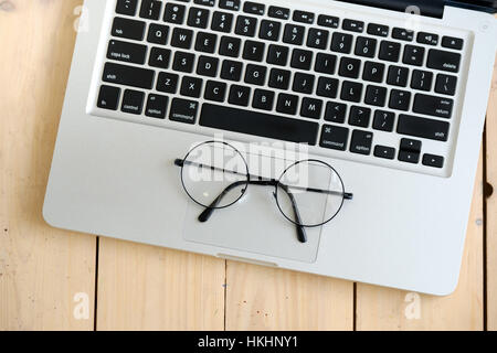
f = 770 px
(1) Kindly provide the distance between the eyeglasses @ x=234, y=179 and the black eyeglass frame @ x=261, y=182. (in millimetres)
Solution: 21mm
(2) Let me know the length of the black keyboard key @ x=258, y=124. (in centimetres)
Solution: 9.0cm
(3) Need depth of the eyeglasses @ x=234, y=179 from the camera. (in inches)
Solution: 23.9in
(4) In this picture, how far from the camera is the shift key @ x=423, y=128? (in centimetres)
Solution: 59.3cm
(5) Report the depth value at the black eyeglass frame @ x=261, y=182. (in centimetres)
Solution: 60.3cm
